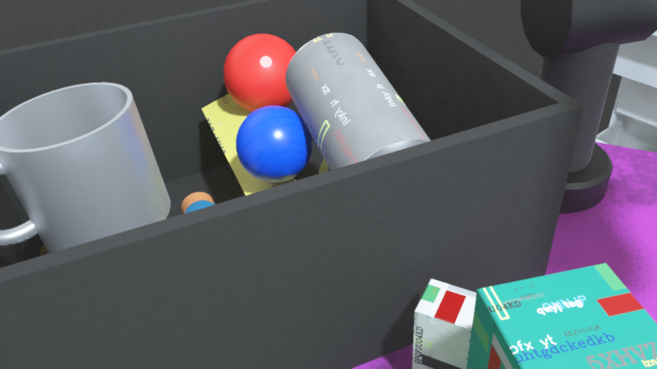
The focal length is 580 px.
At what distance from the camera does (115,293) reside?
29.9 cm

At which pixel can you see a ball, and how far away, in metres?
[273,143], 0.404 metres

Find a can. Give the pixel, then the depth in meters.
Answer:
(348, 102), 0.375 meters

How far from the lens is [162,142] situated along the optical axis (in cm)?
58.5

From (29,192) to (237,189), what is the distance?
26.7 cm

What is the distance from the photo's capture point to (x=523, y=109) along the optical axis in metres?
0.40

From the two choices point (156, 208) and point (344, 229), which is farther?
point (156, 208)

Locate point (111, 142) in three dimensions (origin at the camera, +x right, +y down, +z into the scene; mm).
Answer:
(-126, -24, 339)

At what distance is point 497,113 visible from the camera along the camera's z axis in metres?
0.43

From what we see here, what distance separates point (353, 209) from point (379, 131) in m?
0.06

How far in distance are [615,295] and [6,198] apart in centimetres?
51.2

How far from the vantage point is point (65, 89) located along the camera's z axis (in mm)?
388

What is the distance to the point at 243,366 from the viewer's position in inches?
14.58

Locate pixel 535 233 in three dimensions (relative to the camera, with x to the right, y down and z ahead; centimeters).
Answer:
(14.8, 3.5, 41.7)

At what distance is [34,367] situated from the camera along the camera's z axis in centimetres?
30.5

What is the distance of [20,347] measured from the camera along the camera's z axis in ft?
0.96

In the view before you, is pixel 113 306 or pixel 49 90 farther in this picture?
pixel 49 90

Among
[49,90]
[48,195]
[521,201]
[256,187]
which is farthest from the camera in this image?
[49,90]

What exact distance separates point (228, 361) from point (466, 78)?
27.5cm
